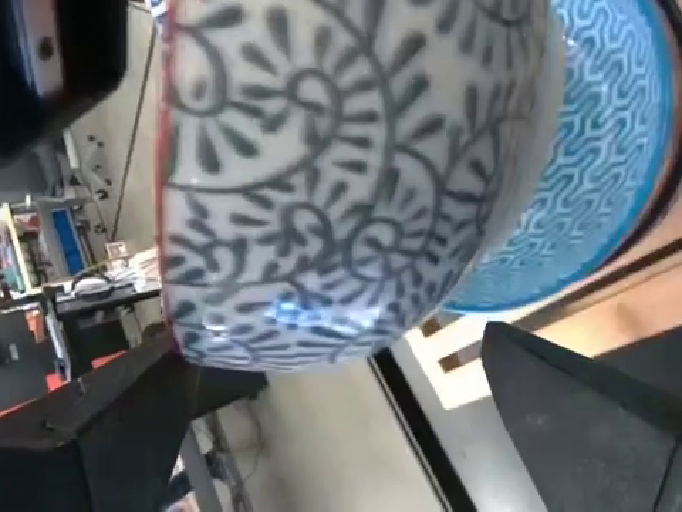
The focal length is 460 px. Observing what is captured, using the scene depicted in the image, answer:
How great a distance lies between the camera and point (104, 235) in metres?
5.022

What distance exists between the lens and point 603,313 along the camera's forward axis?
212mm

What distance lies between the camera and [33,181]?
436.3 cm

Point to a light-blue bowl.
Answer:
(618, 142)

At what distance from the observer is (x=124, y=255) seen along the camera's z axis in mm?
4376

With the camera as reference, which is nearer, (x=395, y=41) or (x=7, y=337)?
(x=395, y=41)

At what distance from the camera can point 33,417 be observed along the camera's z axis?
0.192 feet

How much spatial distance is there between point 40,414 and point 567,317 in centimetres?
22.1

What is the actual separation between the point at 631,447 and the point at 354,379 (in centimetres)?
207.1

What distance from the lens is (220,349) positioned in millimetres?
82

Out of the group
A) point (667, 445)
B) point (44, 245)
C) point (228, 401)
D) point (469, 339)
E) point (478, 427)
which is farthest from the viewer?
point (44, 245)

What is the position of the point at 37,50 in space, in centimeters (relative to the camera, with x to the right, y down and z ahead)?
(-7.6, -5.2, 10.9)

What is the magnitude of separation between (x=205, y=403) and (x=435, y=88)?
2.697 metres

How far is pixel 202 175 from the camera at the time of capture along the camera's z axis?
65mm

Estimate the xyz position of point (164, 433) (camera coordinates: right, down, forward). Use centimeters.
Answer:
(-3.2, 3.2, 8.1)

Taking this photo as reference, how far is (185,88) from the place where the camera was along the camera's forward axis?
0.202 feet

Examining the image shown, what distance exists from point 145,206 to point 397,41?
13.571 ft

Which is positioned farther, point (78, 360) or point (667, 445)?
point (78, 360)
